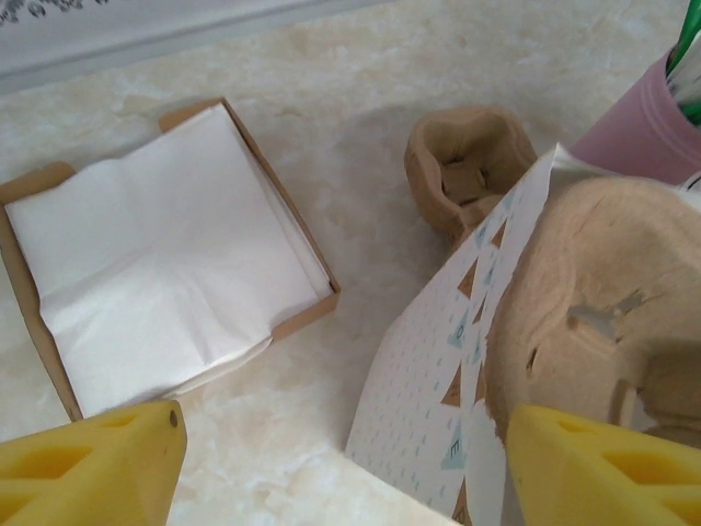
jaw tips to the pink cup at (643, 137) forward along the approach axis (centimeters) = 26.0
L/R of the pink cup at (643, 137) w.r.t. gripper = right
